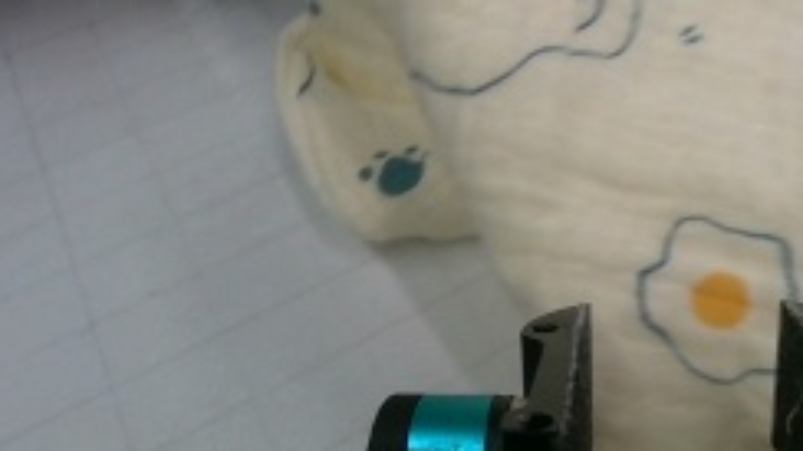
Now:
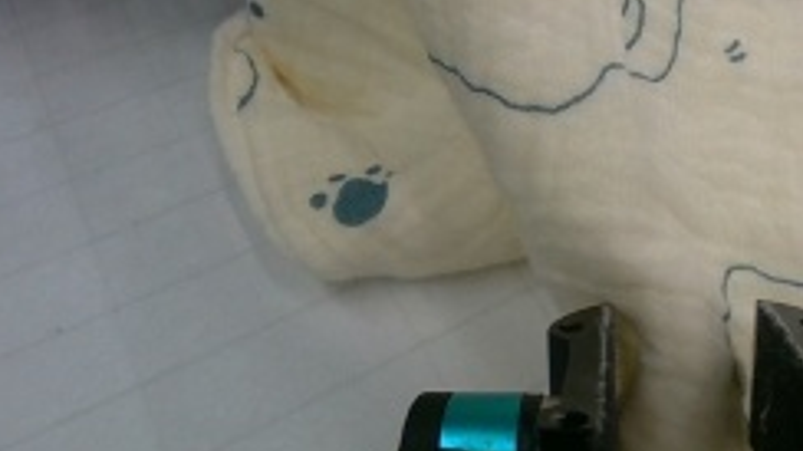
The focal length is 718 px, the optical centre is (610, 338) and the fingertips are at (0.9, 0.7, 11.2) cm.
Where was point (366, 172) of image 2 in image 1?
[406, 151]
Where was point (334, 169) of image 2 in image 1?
[378, 147]
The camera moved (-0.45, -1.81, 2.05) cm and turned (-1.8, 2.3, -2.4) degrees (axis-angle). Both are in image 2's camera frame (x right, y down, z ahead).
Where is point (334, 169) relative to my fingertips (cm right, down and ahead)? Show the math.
Match in image 1: (378, 147)
Lens distortion: small
Corrected for the turn = (378, 147) rotated by (1.8, -2.3, 2.4) degrees = (352, 109)
Parallax in y = 109 - 169 = -60 px
Pixels from centre = 109 - 338 = -229 px
Depth = (focal length * move down - pixels from centre * move ahead) / parallax = (718 * (-1.81) - (-229) * 2.05) / (-60) = (-1299.58 - (-469.45)) / (-60) = -830.13 / (-60) = 13.8 cm
Right of the camera = (x - centre x) * depth / focal length = (334 - 610) * 13.8 / 718 = -5.3 cm
Down from the camera = (y - centre y) * depth / focal length = (169 - 338) * 13.8 / 718 = -3.2 cm
From the fingertips = (right, down, depth) - fingertips = (-5.3, -3.2, 13.8) - (0.9, 0.7, 11.2) = (-6.2, -3.9, 2.6) cm
Between the fingers? no
